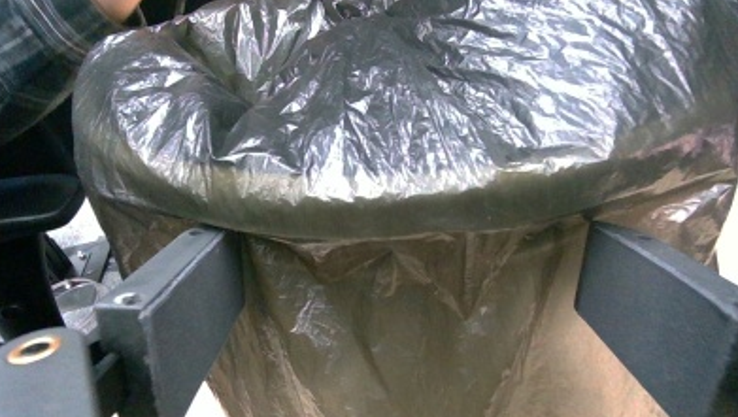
distance from camera to the box located at <385, 359> (inches)	4
z offset the surface at <682, 150> from the surface at <134, 410> (inches)	1
depth order the surface at <167, 400> vs the surface at <127, 104> - farther	surface at <127, 104>
sensor-to-surface at <40, 278> distance (inches)	18
